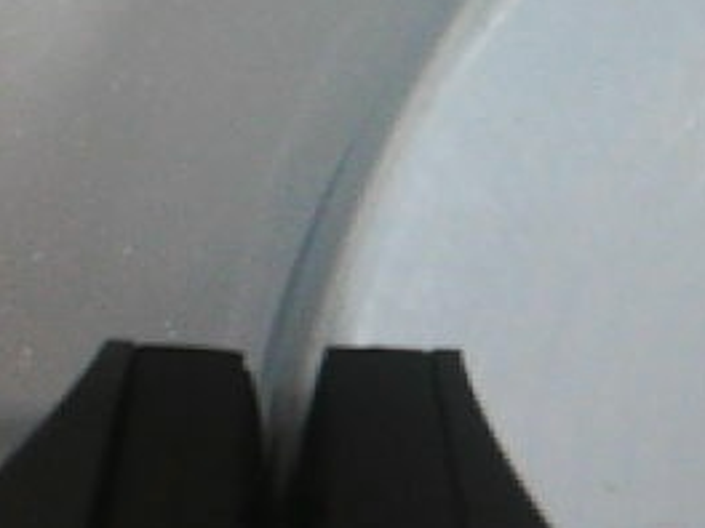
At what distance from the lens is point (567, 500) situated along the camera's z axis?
0.513 ft

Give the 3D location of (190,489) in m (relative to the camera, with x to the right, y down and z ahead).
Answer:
(-0.012, 0.016, 0.094)

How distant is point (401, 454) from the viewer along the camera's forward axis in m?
0.100

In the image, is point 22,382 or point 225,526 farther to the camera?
point 22,382

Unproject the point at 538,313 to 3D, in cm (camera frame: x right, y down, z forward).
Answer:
(2.1, 0.5, 14.9)

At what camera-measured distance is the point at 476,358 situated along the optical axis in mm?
147

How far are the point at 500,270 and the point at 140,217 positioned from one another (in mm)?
41

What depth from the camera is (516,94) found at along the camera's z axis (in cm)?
14.1

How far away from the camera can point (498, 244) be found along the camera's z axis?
145 mm

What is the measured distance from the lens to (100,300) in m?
0.132

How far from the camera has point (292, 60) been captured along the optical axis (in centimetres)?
13.5

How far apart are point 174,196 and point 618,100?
0.168 feet

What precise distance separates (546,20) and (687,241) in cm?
3.3

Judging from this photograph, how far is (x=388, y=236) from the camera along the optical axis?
0.454ft

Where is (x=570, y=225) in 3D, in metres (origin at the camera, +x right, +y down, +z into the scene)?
(0.024, -0.004, 0.148)

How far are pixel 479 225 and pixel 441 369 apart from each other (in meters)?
0.033

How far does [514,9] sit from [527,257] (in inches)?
1.09

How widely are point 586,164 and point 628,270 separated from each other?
0.047 feet

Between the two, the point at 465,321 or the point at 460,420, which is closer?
the point at 460,420

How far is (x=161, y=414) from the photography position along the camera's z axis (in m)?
0.104

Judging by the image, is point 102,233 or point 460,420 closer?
point 460,420
